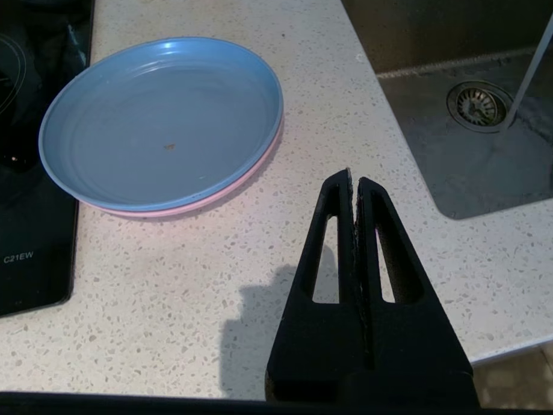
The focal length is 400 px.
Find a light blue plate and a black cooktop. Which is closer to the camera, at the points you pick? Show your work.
Light blue plate: at (159, 126), depth ≈ 33.4 cm
Black cooktop: at (7, 48), depth ≈ 39.9 cm
Comparison: 33.4 < 39.9
Closer: light blue plate
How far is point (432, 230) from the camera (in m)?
0.299
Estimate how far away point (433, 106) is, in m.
0.675
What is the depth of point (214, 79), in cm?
36.7
